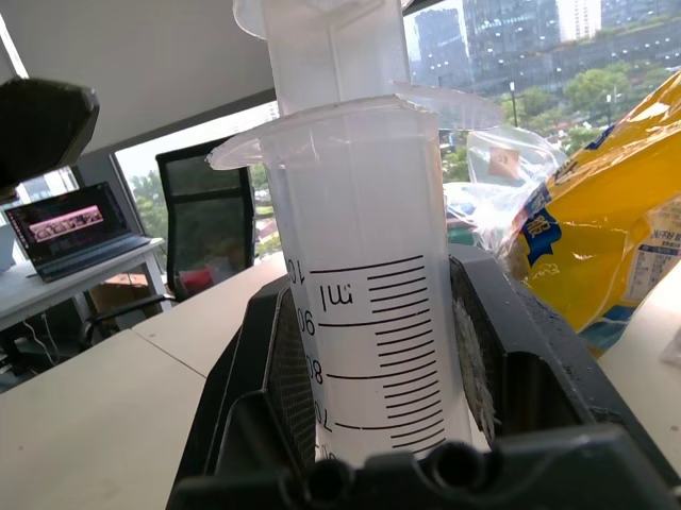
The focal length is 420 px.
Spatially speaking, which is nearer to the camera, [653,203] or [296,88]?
[296,88]

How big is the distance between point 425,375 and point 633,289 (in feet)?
0.71

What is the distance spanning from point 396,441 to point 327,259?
0.134 feet

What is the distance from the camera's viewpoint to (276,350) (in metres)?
0.07

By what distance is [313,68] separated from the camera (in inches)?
3.05

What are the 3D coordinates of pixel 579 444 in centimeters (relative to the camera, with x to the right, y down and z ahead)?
(3.1, 2.4, 5.4)

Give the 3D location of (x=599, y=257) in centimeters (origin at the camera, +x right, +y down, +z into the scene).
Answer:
(14.8, 0.3, 23.7)

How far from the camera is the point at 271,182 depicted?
0.275 ft

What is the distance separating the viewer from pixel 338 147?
7.5cm

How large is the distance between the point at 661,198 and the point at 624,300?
6.1cm

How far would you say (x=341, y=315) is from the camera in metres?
0.08

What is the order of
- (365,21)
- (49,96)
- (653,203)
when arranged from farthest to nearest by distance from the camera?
(653,203)
(49,96)
(365,21)

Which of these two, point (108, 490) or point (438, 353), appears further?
point (108, 490)

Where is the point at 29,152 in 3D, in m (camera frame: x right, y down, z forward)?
(-0.104, -0.034, 0.143)

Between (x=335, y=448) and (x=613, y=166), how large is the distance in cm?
22.0

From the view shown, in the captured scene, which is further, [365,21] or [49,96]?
[49,96]

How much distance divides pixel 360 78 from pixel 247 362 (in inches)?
2.10

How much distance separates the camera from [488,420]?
70 mm

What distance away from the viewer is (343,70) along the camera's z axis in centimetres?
7.6

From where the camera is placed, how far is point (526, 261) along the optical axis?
0.27m

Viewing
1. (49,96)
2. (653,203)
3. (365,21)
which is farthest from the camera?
(653,203)

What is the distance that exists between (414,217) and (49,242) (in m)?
1.27

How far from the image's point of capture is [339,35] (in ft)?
0.24
